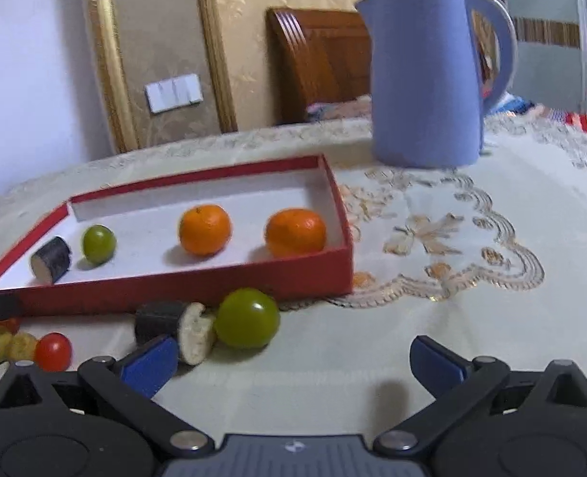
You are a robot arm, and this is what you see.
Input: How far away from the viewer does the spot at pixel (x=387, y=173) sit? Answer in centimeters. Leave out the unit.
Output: 39.4
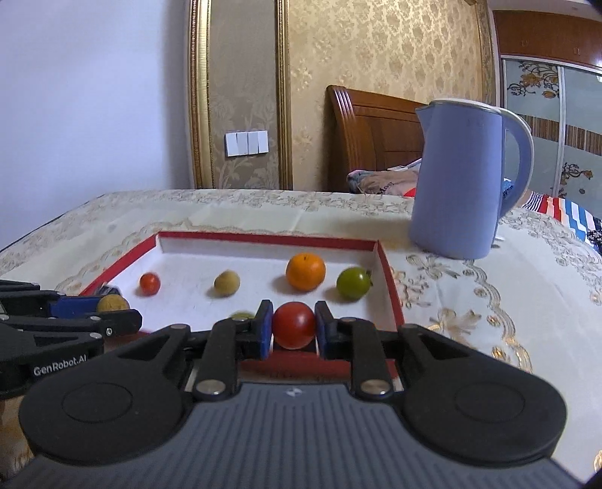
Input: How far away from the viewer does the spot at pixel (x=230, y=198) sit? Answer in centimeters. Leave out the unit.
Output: 65.3
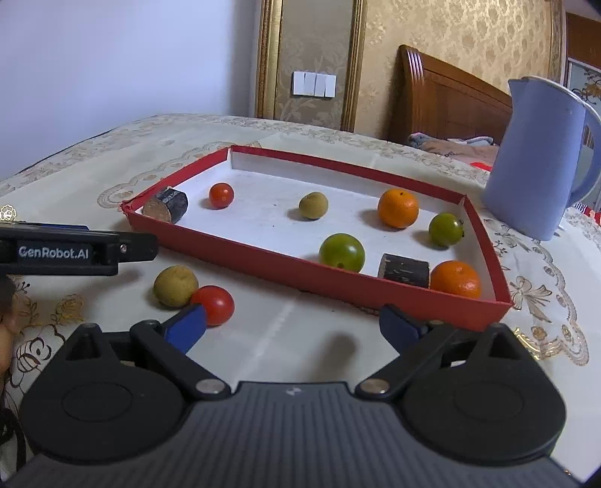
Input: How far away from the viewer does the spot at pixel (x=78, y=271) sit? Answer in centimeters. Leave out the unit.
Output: 10.6
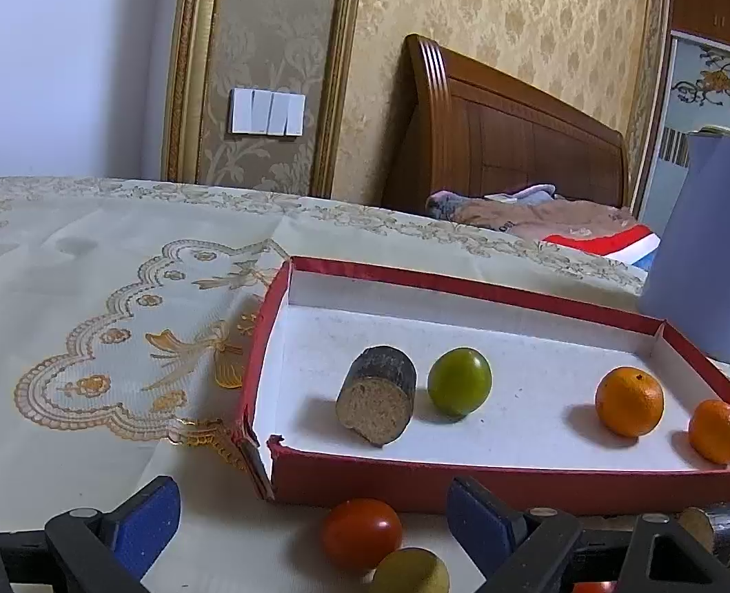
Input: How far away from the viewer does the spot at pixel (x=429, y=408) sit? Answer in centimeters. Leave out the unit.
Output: 26.4
